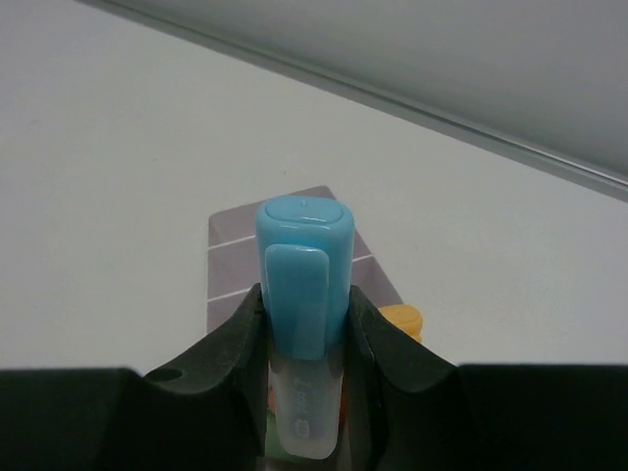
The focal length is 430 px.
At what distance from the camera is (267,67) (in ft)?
1.803

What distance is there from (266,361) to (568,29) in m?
0.406

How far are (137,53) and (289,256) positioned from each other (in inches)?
23.06

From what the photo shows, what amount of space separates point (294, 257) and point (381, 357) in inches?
1.13

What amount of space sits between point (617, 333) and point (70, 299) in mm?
433

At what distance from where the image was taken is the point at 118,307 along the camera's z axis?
352 mm

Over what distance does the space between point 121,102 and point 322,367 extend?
0.498m

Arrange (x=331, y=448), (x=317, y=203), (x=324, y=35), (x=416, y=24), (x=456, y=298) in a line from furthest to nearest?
1. (x=324, y=35)
2. (x=416, y=24)
3. (x=456, y=298)
4. (x=331, y=448)
5. (x=317, y=203)

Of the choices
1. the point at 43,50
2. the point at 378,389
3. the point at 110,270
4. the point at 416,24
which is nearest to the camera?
the point at 378,389

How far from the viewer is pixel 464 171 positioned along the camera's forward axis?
1.343 feet

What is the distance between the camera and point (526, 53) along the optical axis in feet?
1.310

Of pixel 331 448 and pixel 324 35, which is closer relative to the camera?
pixel 331 448

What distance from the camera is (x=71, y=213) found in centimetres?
41.5

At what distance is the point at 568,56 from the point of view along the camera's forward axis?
38.1cm

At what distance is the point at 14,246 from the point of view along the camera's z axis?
0.396 meters

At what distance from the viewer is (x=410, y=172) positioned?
1.357 ft

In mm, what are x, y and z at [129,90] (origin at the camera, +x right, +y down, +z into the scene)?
(-230, -181, 524)

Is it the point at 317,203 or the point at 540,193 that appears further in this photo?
the point at 540,193

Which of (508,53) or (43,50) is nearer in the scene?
(508,53)

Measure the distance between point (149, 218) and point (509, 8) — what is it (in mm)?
386

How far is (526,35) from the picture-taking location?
38.8 cm

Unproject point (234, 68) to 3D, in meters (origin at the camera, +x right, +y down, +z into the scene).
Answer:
(-0.101, -0.212, 0.535)

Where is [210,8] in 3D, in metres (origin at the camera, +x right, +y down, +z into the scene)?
(-0.150, -0.330, 0.609)
